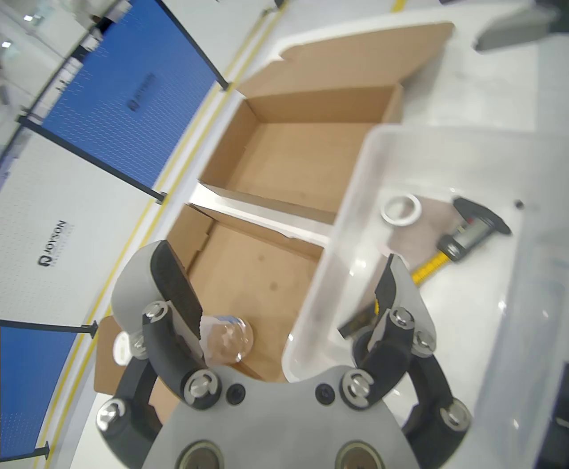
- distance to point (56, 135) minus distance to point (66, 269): -11.3 inches
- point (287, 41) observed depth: 22.4 inches
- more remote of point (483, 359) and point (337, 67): Point (337, 67)
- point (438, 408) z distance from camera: 2.5 inches
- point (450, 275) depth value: 9.7 inches
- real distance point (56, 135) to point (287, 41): 75.6 inches
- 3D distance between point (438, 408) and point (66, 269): 100.2 inches
